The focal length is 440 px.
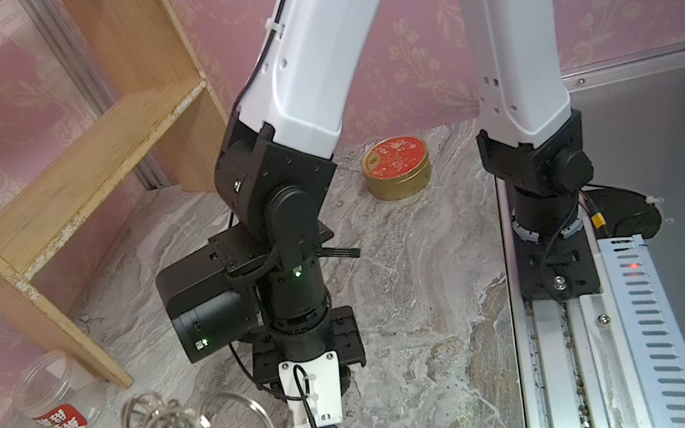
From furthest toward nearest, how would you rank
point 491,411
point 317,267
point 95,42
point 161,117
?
point 95,42
point 161,117
point 491,411
point 317,267

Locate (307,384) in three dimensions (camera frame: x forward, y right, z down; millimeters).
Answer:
(358, -31, 134)

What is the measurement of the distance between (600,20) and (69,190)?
0.779m

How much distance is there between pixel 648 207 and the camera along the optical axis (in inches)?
20.85

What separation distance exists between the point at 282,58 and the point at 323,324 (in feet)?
0.650

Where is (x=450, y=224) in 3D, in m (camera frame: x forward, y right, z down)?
(0.602, 0.136, 0.015)

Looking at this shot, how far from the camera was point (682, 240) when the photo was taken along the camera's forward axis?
491 millimetres

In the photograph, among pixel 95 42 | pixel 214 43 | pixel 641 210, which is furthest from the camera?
pixel 214 43

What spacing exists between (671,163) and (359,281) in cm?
37.8

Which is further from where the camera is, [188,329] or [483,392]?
[483,392]

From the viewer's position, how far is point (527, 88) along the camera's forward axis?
15.72 inches

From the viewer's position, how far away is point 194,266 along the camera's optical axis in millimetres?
312

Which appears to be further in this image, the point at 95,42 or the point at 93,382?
the point at 95,42

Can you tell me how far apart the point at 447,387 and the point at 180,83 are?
56.9 centimetres

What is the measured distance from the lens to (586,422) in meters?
0.397

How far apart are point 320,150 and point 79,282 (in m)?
0.697

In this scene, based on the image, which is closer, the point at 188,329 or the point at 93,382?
the point at 188,329

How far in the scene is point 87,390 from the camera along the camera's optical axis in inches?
20.97

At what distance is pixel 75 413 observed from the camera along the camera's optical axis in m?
0.507

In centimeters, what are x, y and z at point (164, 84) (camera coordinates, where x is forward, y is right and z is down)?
(70.8, -29.7, -19.8)

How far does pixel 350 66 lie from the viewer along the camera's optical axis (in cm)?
29.8

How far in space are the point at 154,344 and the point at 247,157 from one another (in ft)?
1.428

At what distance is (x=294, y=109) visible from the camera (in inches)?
11.17
